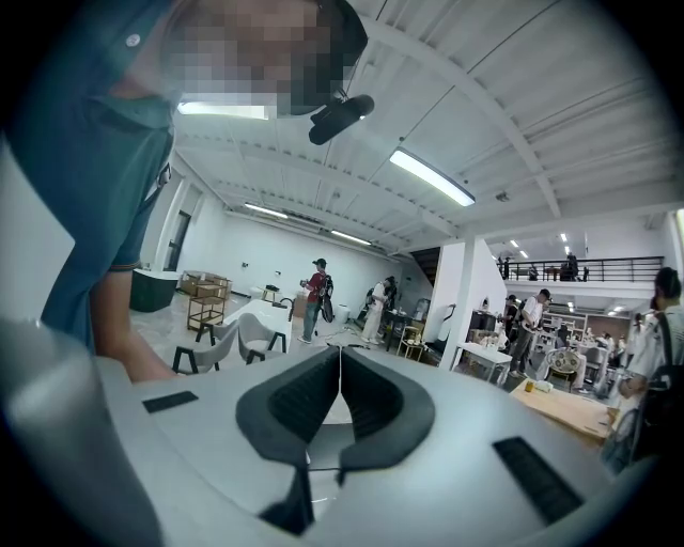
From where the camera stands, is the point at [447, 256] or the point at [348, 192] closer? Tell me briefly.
The point at [348, 192].
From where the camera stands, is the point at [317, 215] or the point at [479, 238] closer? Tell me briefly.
The point at [479, 238].
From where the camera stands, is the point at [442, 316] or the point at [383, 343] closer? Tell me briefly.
The point at [442, 316].
